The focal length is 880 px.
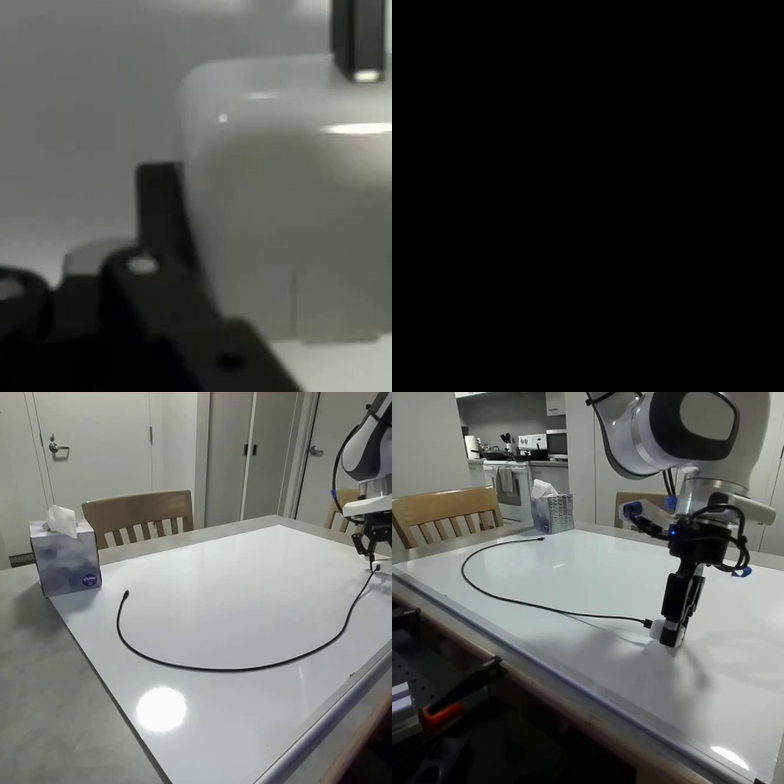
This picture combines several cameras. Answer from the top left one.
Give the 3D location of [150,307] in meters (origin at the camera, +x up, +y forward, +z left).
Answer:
(-0.014, 0.114, 0.006)

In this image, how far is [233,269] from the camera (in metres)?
0.154

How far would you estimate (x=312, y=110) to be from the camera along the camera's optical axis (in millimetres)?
144

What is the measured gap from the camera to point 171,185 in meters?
0.155

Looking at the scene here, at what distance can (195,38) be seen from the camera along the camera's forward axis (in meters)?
0.189

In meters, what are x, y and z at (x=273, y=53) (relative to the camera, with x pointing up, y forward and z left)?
(0.030, 0.185, -0.016)

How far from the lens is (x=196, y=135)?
0.146 meters

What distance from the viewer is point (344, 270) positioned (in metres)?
0.154

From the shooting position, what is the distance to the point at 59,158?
210 millimetres

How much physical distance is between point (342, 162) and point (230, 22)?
0.053 m

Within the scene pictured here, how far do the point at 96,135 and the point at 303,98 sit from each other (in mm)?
73

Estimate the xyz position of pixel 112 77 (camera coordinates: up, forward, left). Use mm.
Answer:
(27, 198, 19)

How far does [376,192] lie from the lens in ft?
0.485

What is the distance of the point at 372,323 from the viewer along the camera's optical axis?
0.159 meters

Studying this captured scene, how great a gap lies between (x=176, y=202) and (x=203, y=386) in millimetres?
60

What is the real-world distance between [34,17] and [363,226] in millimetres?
93
